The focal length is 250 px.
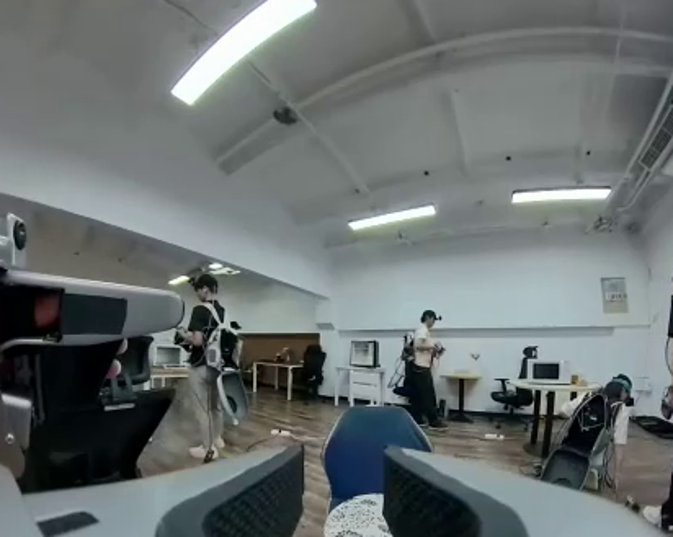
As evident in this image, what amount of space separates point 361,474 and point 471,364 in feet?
10.94

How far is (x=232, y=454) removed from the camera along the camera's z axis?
1707mm

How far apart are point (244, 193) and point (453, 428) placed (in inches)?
167.67

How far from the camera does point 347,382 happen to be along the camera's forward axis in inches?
164.50

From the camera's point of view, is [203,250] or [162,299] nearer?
[162,299]

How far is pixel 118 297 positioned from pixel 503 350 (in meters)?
4.18

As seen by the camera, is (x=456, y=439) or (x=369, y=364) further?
(x=369, y=364)

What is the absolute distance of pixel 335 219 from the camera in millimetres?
4185

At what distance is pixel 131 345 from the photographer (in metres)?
0.64

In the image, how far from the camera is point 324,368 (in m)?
4.57

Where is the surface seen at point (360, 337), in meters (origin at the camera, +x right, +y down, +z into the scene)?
(0.441, 1.266, 4.443)

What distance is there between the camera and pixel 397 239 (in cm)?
396.8

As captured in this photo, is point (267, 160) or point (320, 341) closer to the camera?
point (267, 160)

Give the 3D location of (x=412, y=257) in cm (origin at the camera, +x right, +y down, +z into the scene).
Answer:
(132.1, -22.6, 426.6)

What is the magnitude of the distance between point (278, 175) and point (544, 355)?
4.61 metres

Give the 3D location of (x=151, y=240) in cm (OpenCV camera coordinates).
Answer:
(-195.8, -37.7, 234.9)

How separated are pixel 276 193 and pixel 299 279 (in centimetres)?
141.4

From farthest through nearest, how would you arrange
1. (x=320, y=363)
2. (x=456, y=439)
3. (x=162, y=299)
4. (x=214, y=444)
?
(x=320, y=363), (x=456, y=439), (x=214, y=444), (x=162, y=299)

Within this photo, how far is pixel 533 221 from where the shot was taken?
3.13 metres

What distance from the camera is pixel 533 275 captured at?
10.384ft

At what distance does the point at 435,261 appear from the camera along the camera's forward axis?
4.04 metres

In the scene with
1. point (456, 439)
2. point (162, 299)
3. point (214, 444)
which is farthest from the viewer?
point (456, 439)

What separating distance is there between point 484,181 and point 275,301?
477.5cm
